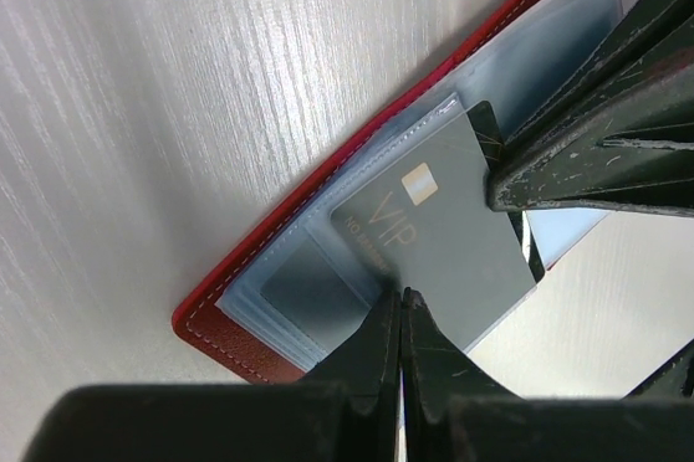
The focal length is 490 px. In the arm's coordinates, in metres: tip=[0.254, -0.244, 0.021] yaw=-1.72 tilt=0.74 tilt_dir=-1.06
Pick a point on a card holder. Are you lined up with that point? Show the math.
Card holder: pixel (202, 323)
Going straight down, the gripper lands at: (380, 286)
Offset right in the image ≈ -0.055 m
Offset up in the image ≈ 0.010 m, ignoring height (the point only appears below the landing spot because of the viewpoint)
Image right, in the arm's axes = (cos(yaw), sin(yaw)) = (cos(-1.72), sin(-1.72)) = (-0.149, -0.989)
Image up, in the arm's axes = (-sin(yaw), cos(yaw)) = (0.989, -0.149)
Move = offset right * image right + offset up * image up = -0.055 * (-0.149, -0.989) + 0.010 * (0.989, -0.149) = (0.018, 0.053) m
Goal = tip + move = (0.254, -0.244) + (0.018, 0.053) = (0.272, -0.191) m
Distance to move = sqrt(0.018^2 + 0.053^2) = 0.056 m
Lined up (within 0.02 m)? 0.056 >= 0.02, so no
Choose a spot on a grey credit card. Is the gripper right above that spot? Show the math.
Grey credit card: pixel (421, 226)
Going straight down, the gripper lands at: (380, 286)
Offset right in the image ≈ 0.009 m
Offset up in the image ≈ 0.023 m
Image right, in the arm's axes = (cos(yaw), sin(yaw)) = (cos(-1.72), sin(-1.72)) = (-0.149, -0.989)
Image up, in the arm's axes = (-sin(yaw), cos(yaw)) = (0.989, -0.149)
Move = offset right * image right + offset up * image up = 0.009 * (-0.149, -0.989) + 0.023 * (0.989, -0.149) = (0.021, -0.012) m
Goal = tip + move = (0.254, -0.244) + (0.021, -0.012) = (0.275, -0.256) m
Distance to move = sqrt(0.021^2 + (-0.012)^2) = 0.024 m
Lined up (within 0.02 m)? 0.024 >= 0.02, so no
